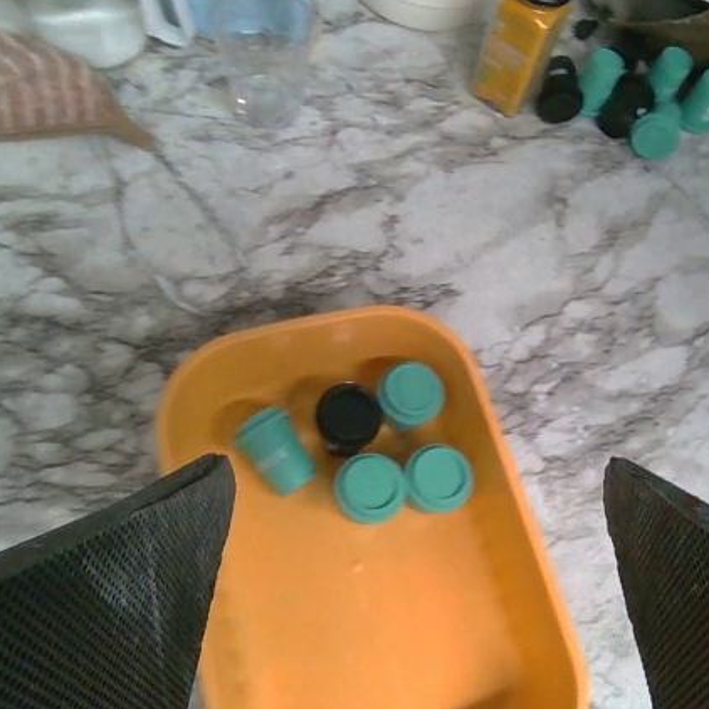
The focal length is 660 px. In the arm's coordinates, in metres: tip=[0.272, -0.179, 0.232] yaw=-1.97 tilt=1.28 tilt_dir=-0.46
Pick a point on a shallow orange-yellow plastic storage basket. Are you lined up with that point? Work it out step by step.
Shallow orange-yellow plastic storage basket: pixel (550, 632)
Where the gripper would land if lowered vertically: (329, 580)
Error right in the image ≈ 0.103 m
Error up in the image ≈ -0.028 m
Image right, in the arm's axes = (cos(yaw), sin(yaw)) = (cos(-1.97), sin(-1.97)) = (-0.389, -0.921)
Image up, in the arm's axes = (-sin(yaw), cos(yaw)) = (0.921, -0.389)
Move = error right × image right + error up × image up = 0.103 × (-0.389, -0.921) + (-0.028) × (0.921, -0.389) = (-0.066, -0.084) m
Target = tip + move = (0.272, -0.179) + (-0.066, -0.084) = (0.206, -0.263) m
Length of the move = √((-0.066)² + (-0.084)²) = 0.107 m
Lined up (within 0.02 m)? 0.107 ≥ 0.02, so no
